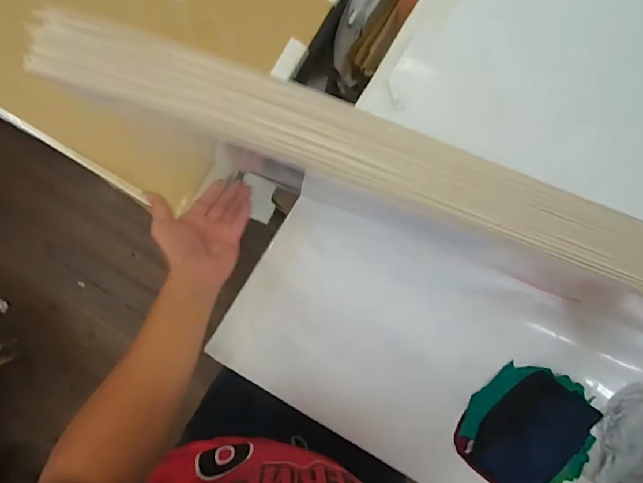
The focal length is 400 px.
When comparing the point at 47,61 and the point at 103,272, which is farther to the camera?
the point at 103,272

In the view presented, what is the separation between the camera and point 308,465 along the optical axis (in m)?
0.414

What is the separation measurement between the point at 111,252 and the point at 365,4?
1.325 meters

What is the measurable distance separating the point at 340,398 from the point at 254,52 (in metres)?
0.493

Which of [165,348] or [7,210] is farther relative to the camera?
[7,210]

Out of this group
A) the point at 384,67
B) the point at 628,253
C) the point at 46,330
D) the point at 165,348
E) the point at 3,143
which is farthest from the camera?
the point at 46,330

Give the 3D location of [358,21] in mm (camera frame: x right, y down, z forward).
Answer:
(55, -319, 571)

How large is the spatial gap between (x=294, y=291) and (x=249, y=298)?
2.36 inches

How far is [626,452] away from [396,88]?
0.569 metres

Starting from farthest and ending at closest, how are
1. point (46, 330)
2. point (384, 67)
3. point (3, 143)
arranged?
point (46, 330) > point (3, 143) > point (384, 67)

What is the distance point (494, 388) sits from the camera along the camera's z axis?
0.526 m

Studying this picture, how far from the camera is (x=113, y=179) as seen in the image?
0.581 metres

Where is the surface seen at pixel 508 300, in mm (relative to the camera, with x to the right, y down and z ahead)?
(263, 82, 541)

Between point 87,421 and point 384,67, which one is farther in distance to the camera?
point 384,67

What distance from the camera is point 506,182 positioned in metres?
0.240

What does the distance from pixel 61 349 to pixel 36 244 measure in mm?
402

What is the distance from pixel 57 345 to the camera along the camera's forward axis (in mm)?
1490

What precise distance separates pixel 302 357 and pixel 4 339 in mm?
1337

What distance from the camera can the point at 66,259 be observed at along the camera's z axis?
1.447 metres

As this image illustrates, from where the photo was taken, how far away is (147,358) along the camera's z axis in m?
0.418

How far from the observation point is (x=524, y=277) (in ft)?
1.721

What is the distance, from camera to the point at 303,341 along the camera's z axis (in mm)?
543

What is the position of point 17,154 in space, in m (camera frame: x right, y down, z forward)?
(-0.921, -0.264, 1.270)
